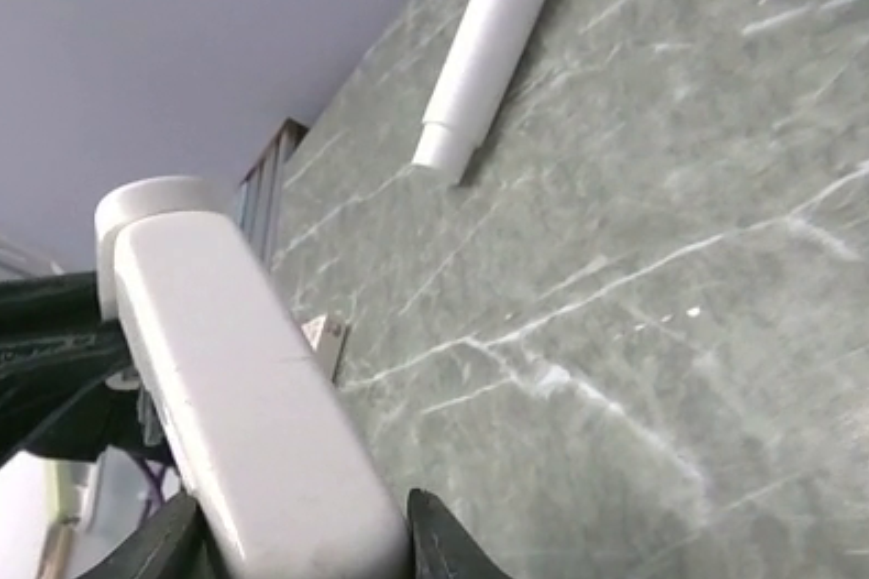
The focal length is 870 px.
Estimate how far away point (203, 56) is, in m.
0.69
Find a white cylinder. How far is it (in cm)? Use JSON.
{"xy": [467, 119], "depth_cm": 40.3}
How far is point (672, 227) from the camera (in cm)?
28.0
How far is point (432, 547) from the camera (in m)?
0.11
